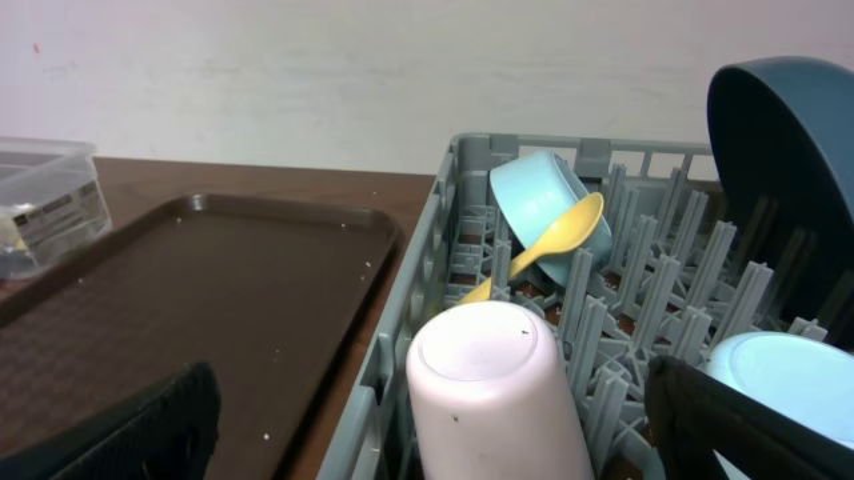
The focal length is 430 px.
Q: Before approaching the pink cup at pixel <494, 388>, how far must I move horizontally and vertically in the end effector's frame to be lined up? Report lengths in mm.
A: 23 millimetres to the right / 33 millimetres down.
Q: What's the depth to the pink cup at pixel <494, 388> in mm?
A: 141 millimetres.
